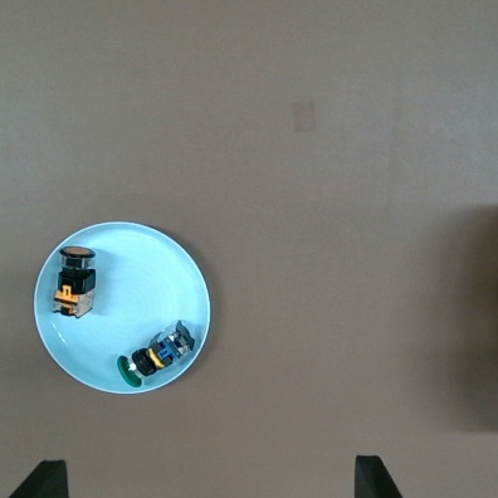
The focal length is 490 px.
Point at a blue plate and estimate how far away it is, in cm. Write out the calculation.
Pixel: (150, 284)
Opposite edges: (34, 308), (209, 308)
Span in pixels = 209 - 34 = 175 px
Physical span ≈ 18.5 cm
Distance from the camera = focal length * physical span / span in pixels = 490 * 18.5 / 175 = 51.8 cm
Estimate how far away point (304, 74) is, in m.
0.487
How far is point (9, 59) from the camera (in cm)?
48.7
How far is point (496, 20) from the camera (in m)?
0.477
